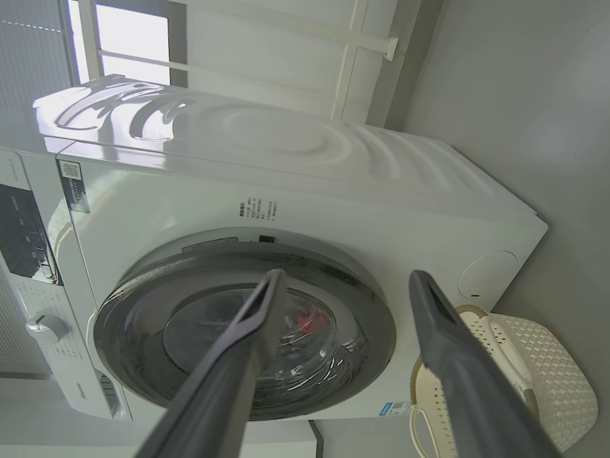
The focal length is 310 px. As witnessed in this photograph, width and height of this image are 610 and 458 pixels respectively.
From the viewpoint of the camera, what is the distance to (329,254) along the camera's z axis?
0.43 m

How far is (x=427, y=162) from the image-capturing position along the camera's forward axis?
602 millimetres

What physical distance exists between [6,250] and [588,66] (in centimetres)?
89.4

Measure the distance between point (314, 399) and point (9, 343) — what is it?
53.49 inches

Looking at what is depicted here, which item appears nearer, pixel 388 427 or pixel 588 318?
pixel 588 318

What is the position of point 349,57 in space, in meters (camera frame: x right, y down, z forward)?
(0.150, -0.579, 1.035)

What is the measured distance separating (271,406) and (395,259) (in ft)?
1.36

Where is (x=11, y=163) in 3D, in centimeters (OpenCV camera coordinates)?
(-33.8, -7.5, 37.8)

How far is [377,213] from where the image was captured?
425 mm

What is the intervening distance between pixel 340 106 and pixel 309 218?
828 mm

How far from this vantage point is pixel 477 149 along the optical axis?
2.262 feet

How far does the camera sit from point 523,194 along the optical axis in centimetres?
54.3

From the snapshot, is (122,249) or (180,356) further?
(180,356)

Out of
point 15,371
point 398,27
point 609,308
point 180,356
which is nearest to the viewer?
point 609,308

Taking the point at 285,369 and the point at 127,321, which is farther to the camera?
the point at 285,369

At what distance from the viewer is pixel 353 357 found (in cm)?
56.2

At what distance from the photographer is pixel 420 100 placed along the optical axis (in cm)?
98.3

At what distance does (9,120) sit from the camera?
430 mm

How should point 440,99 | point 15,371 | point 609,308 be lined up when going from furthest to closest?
point 15,371 → point 440,99 → point 609,308

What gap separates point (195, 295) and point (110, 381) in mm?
314

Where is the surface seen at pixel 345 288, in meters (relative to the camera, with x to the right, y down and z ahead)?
(0.057, 0.083, 0.434)

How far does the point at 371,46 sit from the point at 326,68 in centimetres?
17.5

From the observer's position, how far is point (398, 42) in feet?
3.31
